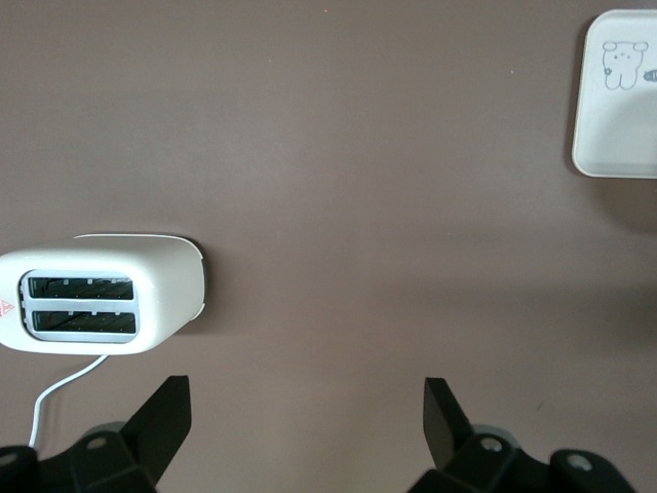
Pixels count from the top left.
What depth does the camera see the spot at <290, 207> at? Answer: 601 mm
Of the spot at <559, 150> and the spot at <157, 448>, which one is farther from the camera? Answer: the spot at <559, 150>
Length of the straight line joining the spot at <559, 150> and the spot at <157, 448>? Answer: 627 mm
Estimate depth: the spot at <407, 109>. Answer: 574 mm
